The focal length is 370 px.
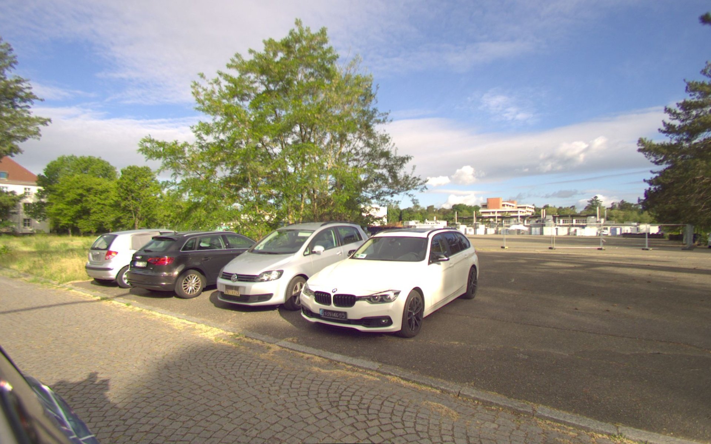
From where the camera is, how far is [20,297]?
26.8 feet

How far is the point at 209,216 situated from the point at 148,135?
12.1ft

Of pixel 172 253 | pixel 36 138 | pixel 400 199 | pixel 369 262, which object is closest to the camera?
pixel 369 262

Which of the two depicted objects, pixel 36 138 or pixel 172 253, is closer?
pixel 172 253

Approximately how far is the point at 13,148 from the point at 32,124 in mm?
4261

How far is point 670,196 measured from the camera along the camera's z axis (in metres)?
38.3

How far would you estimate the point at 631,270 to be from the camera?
10.3 m

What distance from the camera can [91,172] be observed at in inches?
3094

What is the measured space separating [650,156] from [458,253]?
43.7 metres

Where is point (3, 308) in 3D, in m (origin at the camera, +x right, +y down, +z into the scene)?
(-6.59, 1.62, 7.02)

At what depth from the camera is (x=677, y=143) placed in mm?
36695

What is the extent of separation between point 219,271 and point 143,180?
5914cm

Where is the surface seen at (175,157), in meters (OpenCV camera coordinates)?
(-6.78, -2.40, 14.37)

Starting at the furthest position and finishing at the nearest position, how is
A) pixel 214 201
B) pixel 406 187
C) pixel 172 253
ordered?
pixel 406 187 → pixel 214 201 → pixel 172 253

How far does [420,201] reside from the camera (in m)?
18.7

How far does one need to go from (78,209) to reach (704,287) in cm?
7895

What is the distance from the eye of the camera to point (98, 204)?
64.2 metres

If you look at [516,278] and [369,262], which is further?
[516,278]

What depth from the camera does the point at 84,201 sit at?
2541 inches

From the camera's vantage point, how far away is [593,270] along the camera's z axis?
10.4 m

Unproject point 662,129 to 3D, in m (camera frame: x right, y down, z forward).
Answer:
(33.24, -9.41, 39.29)

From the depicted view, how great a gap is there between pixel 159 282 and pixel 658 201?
48.8m

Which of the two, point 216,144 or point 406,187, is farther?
point 406,187
